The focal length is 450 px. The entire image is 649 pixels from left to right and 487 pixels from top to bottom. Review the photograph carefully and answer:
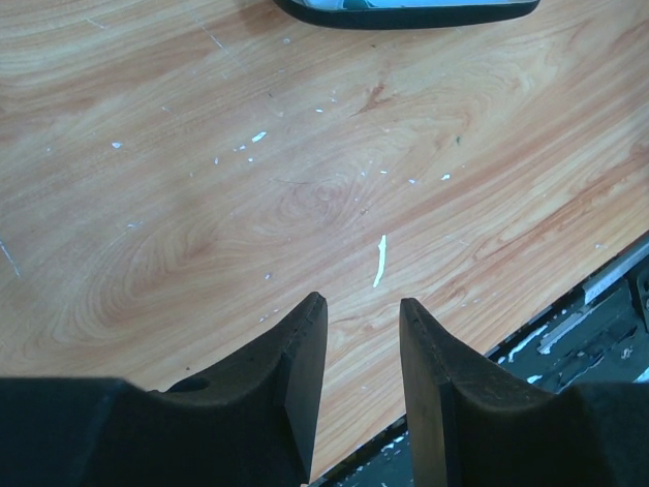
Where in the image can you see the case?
(407, 2)

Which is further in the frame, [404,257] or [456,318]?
[456,318]

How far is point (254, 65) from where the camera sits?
243mm

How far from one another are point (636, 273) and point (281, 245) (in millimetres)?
319

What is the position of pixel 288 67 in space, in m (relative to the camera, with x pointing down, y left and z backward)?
(-0.097, 0.019, -0.249)

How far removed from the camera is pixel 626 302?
0.378 m

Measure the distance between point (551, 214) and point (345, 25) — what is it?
219 mm

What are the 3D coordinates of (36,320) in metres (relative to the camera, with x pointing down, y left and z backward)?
(0.037, 0.140, -0.228)

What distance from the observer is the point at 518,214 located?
1.049 ft

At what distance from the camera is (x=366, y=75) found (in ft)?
0.869

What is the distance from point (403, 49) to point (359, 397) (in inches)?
8.86

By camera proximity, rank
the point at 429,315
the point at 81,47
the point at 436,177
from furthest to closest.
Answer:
the point at 436,177, the point at 81,47, the point at 429,315

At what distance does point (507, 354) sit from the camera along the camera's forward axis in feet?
1.109

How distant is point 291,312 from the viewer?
128 mm

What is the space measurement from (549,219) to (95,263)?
30.6 centimetres

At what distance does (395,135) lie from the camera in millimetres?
277

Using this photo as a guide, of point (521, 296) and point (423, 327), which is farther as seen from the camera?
point (521, 296)

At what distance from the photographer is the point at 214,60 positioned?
0.775 ft
